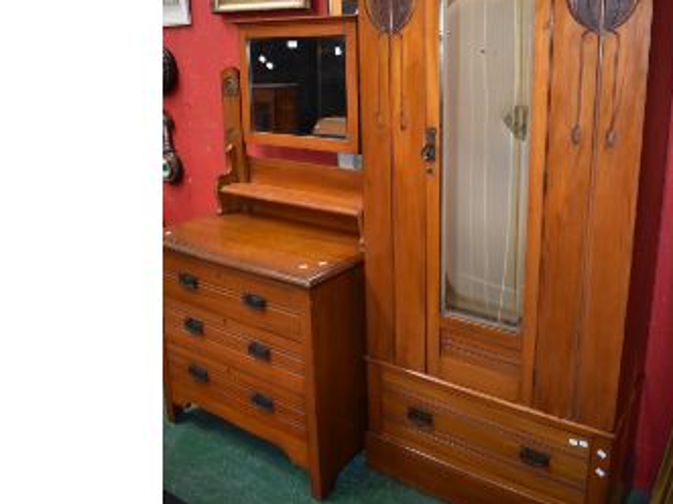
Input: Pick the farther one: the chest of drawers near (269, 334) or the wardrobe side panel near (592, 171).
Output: chest of drawers
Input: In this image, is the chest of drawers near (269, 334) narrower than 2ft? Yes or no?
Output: No.
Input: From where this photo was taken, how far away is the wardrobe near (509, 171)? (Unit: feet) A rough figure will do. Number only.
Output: 6
